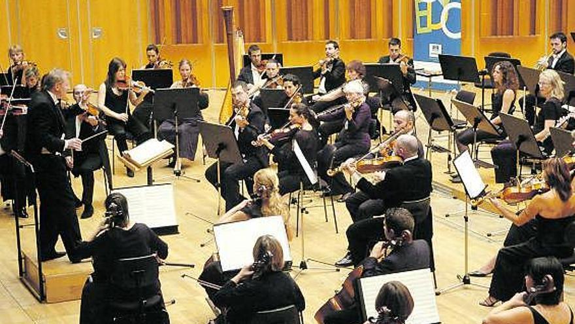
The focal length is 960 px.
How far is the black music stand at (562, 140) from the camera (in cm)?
918.0
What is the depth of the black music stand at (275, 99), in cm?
1203.1
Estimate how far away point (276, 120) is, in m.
10.453
